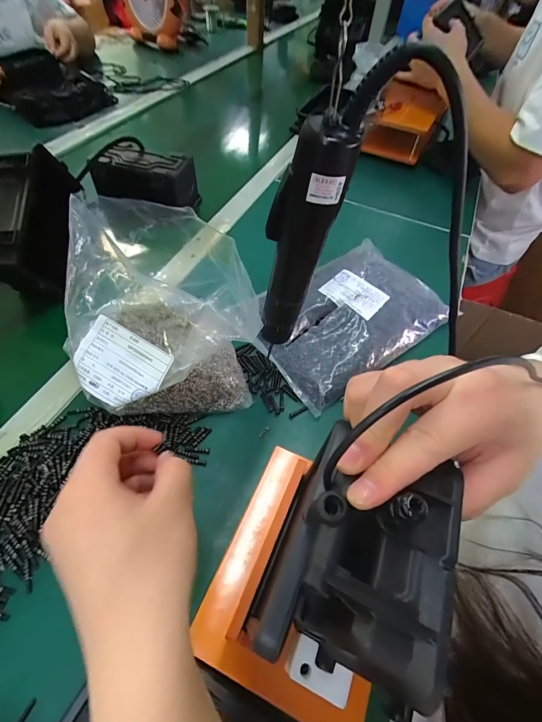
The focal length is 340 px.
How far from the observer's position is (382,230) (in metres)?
0.687

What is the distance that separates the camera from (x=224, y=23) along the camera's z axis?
1271 millimetres

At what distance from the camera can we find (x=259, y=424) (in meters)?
0.385

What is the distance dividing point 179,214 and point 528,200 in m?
0.759

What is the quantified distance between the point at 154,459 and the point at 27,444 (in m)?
0.212

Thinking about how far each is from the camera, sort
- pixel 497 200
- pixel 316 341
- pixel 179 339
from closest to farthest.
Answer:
pixel 179 339 → pixel 316 341 → pixel 497 200

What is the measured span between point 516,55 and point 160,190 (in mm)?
646

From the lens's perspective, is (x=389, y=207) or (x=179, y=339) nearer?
(x=179, y=339)

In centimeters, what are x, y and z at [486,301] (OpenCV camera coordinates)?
(66.7, -18.5, 104.9)

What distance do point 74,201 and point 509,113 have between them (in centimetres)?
78.7

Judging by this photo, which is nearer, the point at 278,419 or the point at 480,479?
the point at 480,479

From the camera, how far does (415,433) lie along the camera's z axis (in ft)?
0.500

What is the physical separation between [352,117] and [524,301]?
126.3 centimetres

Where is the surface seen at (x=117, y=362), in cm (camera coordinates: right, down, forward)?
(-14.4, 0.1, 31.9)

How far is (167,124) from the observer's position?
1520 millimetres

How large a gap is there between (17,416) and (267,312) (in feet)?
0.983

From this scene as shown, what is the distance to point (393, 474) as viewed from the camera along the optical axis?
0.477ft

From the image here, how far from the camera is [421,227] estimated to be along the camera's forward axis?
2.167ft

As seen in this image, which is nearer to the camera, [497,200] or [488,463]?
[488,463]

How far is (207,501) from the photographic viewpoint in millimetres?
333

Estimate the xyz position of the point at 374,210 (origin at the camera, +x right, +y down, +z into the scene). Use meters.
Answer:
(0.205, -0.299, 0.672)

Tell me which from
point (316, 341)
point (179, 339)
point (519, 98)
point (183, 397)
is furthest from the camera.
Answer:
point (519, 98)

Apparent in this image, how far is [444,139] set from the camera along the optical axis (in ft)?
2.397
